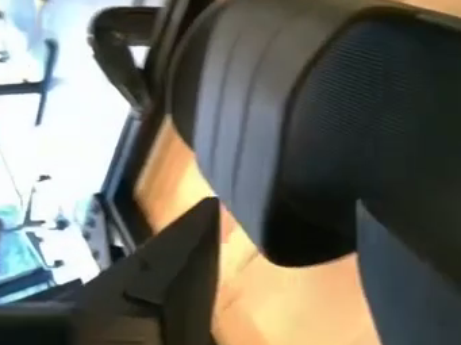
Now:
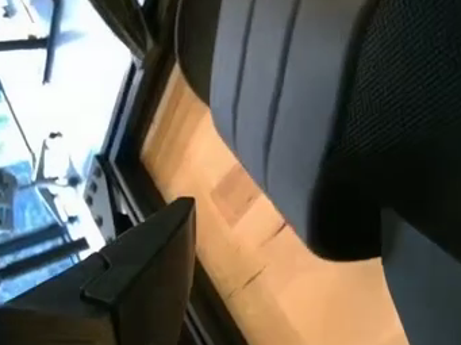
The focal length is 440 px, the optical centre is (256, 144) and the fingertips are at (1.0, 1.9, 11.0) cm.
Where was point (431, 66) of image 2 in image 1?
[345, 128]
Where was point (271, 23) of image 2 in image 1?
[235, 95]
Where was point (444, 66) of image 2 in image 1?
[354, 128]
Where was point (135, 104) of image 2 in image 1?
[132, 149]
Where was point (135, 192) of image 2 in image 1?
[129, 226]
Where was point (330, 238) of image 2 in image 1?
[283, 250]
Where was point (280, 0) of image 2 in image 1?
[241, 81]
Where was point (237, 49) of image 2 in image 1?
[213, 108]
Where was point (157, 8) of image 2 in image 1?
[153, 70]
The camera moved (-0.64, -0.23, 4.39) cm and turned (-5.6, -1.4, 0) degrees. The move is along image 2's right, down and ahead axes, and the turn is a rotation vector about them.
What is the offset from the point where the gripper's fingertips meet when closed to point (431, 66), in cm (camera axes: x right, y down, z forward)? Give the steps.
Same point in image 1: (345, 128)
Lens distortion: small
Without the rotation = (345, 128) rotated by (5.6, 1.4, 0) degrees = (357, 84)
Parallax in x = 357 − 431 = -74 px
Pixels from centre = 357 − 256 = 101 px
Depth = (focal length × move right − pixels from centre × move ahead) ÷ parallax = (440 × (-0.64) − 101 × 4.39) ÷ (-74) = (-281.6 − 443.39) ÷ (-74) = -724.99 ÷ (-74) = 9.8 cm
Right of the camera = (x − centre x) × depth ÷ focal length = (431 − 256) × 9.8 ÷ 440 = 3.9 cm
Down from the camera = (y − centre y) × depth ÷ focal length = (66 − 144) × 9.8 ÷ 440 = -1.7 cm
From the fingertips = (right, down, depth) − fingertips = (3.9, -1.7, 9.8) − (1.0, 1.9, 11.0) = (2.9, -3.6, -1.2) cm
Would the fingertips close on that exact spot? no
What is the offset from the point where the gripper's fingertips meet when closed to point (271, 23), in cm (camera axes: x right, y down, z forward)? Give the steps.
Same point in image 1: (235, 95)
Lens distortion: small
Without the rotation = (235, 95) rotated by (5.6, 1.4, 0) degrees = (246, 51)
Parallax in y = 51 − 23 = 28 px
Pixels from centre = 51 − 144 = -93 px
Depth = (focal length × move down − pixels from centre × move ahead) ÷ parallax = (440 × (-0.23) − (-93) × 4.39) ÷ 28 = (-101.2 − (-408.27)) ÷ 28 = 307.07 ÷ 28 = 11.0 cm
Right of the camera = (x − centre x) × depth ÷ focal length = (271 − 256) × 11.0 ÷ 440 = 0.4 cm
Down from the camera = (y − centre y) × depth ÷ focal length = (23 − 144) × 11.0 ÷ 440 = -3.0 cm
From the fingertips = (right, down, depth) − fingertips = (0.4, -3.0, 11.0) − (1.0, 1.9, 11.0) = (-0.6, -4.9, 0.0) cm
Would the fingertips close on that exact spot? no
